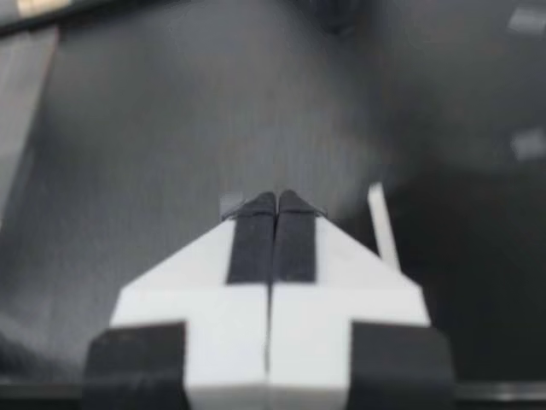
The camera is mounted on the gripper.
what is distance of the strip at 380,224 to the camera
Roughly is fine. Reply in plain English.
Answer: From where the picture was taken, the strip at 380,224 is about 0.38m away.
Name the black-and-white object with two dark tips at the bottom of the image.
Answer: A robot gripper
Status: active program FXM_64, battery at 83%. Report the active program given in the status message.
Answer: The active program is FXM_64.
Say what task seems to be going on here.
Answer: The task is unclear, but the gripper is closed over a dark surface.
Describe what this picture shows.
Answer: A black-and-white gripper with its fingers closed is seen over a dark surface, with a thin white stick-like object to its right and a few small pale patches around.
